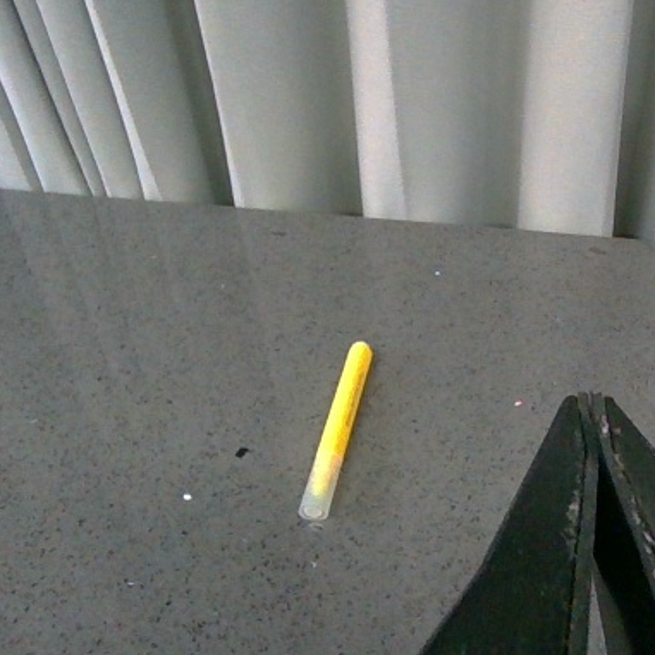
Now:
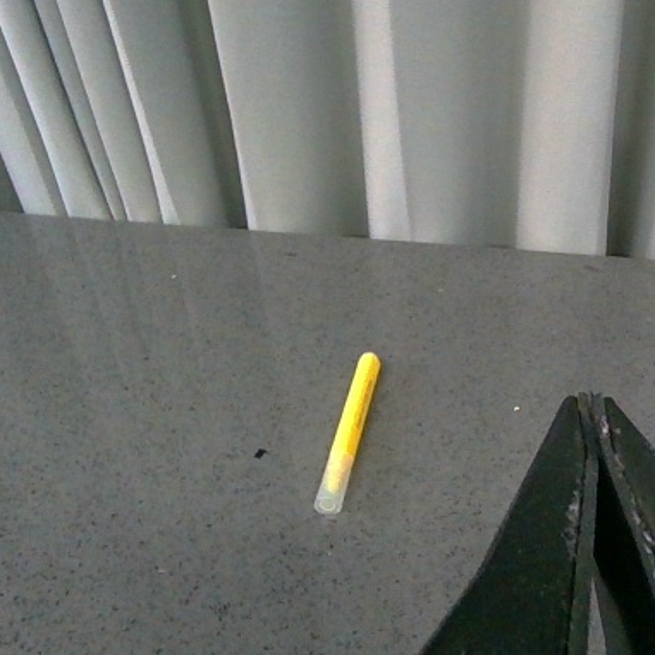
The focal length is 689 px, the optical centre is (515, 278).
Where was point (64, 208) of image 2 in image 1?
[39, 184]
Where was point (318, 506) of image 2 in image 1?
[303, 512]
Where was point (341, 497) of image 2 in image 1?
[328, 502]
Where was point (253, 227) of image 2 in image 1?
[240, 204]
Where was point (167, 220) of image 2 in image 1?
[149, 196]
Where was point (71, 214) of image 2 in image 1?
[46, 189]
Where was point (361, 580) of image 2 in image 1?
[349, 595]
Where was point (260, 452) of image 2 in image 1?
[242, 451]
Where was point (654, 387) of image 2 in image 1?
out of view
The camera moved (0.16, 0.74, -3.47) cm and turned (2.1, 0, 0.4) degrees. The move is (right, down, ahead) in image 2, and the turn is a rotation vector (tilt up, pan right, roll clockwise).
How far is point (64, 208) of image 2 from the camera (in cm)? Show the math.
In image 1: (39, 184)
Lens distortion: too large to triangulate
Depth by eye ~ 68.8 cm
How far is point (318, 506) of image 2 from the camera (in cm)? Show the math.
In image 1: (303, 512)
Lens distortion: small
Corrected for the turn = (303, 512) rotated by (-2.1, 0, -0.4) degrees = (302, 542)
Shift in y = 542 - 506 = 36 px
Pixels from centre = 542 - 278 = 264 px
Depth = (focal length * move down - pixels from centre * move ahead) / shift = (689 * 0.74 - 264 * (-3.47)) / 36 = (509.86 - (-916.08)) / 36 = 1425.94 / 36 = 39.6 cm
